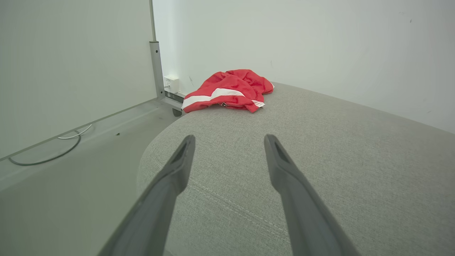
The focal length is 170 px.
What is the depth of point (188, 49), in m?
0.910
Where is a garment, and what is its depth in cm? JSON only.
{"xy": [234, 88], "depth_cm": 41.2}
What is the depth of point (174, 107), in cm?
93.6
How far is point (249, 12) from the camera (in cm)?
68.5
